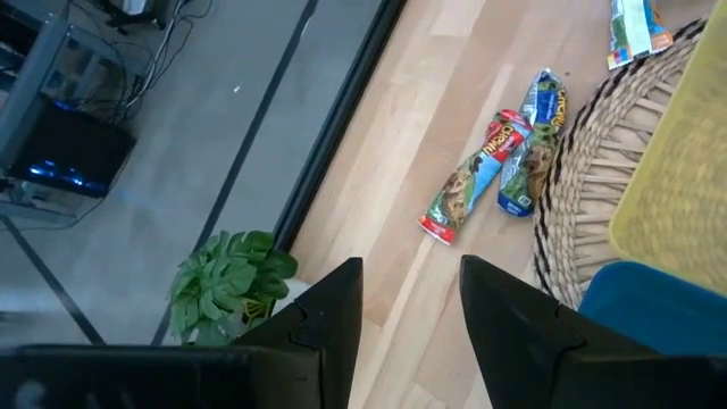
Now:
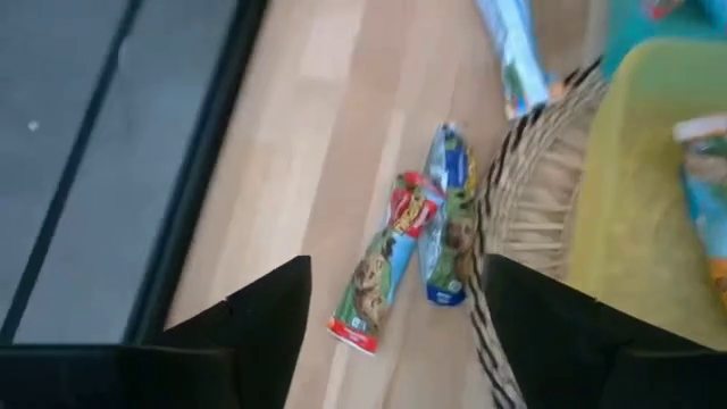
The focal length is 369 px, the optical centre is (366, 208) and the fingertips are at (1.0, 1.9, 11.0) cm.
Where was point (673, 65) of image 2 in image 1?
out of view
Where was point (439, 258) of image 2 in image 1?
[514, 176]
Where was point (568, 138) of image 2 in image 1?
[669, 86]
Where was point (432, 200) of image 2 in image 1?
[519, 131]
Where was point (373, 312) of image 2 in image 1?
[454, 212]
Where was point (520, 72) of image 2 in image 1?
[628, 25]
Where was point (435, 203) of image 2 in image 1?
[521, 134]
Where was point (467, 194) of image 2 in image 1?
[551, 129]
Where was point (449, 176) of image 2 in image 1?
[538, 113]
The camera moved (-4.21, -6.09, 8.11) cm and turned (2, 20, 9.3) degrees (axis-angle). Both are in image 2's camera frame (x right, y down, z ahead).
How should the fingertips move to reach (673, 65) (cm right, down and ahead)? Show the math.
Same point in image 1: out of view, so can't triangulate
Depth ≈ 21.6 cm
Right of the camera ≈ 18.2 cm
Down from the camera ≈ -8.5 cm
From the fingertips = (right, down, depth) - fingertips = (18.2, -8.5, 21.6) - (1.0, 1.9, 11.0) = (17.2, -10.4, 10.6) cm
Between the fingers? no
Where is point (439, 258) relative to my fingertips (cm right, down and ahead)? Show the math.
Same point in image 1: (514, 176)
Lens distortion: small
With the camera's turn undone = (514, 176) rotated by (-2, -20, -9.3) degrees = (373, 179)
Parallax in y = 179 - 258 = -79 px
Pixels from centre = 179 - 208 = -29 px
Depth = (focal length * move down - pixels from centre * move ahead) / parallax = (369 * (-6.09) - (-29) * 8.11) / (-79) = (-2247.21 - (-235.19)) / (-79) = -2012.02 / (-79) = 25.5 cm
Right of the camera = (x - centre x) * depth / focal length = (439 - 366) * 25.5 / 369 = 5.0 cm
Down from the camera = (y - centre y) * depth / focal length = (258 - 208) * 25.5 / 369 = 3.5 cm
From the fingertips = (right, down, depth) - fingertips = (5.0, 3.5, 25.5) - (1.0, 1.9, 11.0) = (4.0, 1.6, 14.5) cm
Between the fingers? no
